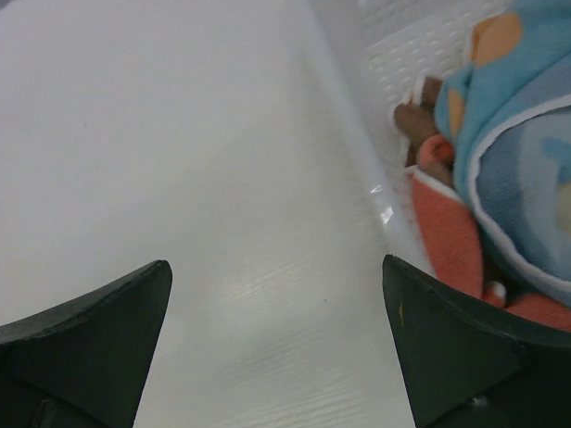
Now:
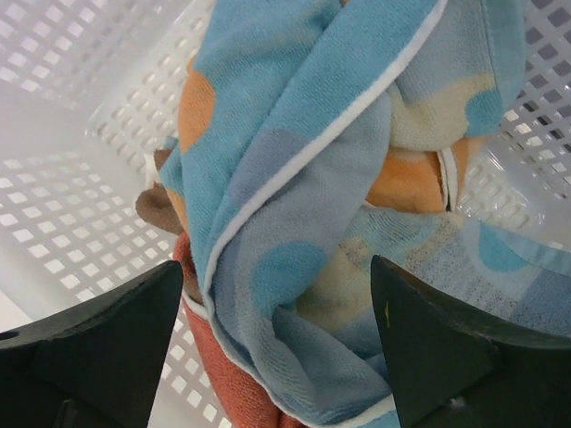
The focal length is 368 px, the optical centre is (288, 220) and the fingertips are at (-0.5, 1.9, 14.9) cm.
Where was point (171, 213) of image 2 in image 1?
[426, 120]
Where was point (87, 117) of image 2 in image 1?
[370, 43]
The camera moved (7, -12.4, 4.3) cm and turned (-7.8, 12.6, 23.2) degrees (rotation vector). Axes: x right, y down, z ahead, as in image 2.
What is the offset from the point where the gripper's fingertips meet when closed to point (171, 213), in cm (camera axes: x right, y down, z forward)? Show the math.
Match in image 1: (426, 120)
Lens distortion: small
With the camera's turn undone = (426, 120) rotated by (7.8, -12.6, -23.2) degrees = (286, 39)
Parallax in y = 39 - 213 = -174 px
Pixels from centre = 39 - 220 = -181 px
Depth = (focal length * move down - pixels from centre * move ahead) / parallax = (368 * (-12.4) - (-181) * 4.3) / (-174) = (-4563.2 - (-778.3)) / (-174) = -3784.9 / (-174) = 21.8 cm
Right of the camera = (x - centre x) * depth / focal length = (171 - 288) * 21.8 / 368 = -6.9 cm
Down from the camera = (y - centre y) * depth / focal length = (213 - 220) * 21.8 / 368 = -0.4 cm
From the fingertips = (right, down, depth) - fingertips = (-6.9, -0.4, 21.8) - (-0.5, 1.9, 14.9) = (-6.4, -2.3, 6.9) cm
Would closing now pinch that exact spot? no
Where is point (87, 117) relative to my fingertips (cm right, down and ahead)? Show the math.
Match in image 1: (370, 43)
Lens distortion: small
With the camera's turn undone = (370, 43) rotated by (7.8, -12.6, -23.2) degrees = (201, -25)
Parallax in y = -25 - 117 = -142 px
Pixels from centre = -25 - 220 = -245 px
Depth = (focal length * move down - pixels from centre * move ahead) / parallax = (368 * (-12.4) - (-245) * 4.3) / (-142) = (-4563.2 - (-1053.5)) / (-142) = -3509.7 / (-142) = 24.7 cm
Right of the camera ~ -13.7 cm
Down from the camera ~ -7.0 cm
From the fingertips = (right, down, depth) - fingertips = (-13.7, -7.0, 24.7) - (-0.5, 1.9, 14.9) = (-13.2, -8.9, 9.8) cm
Would closing now pinch that exact spot? no
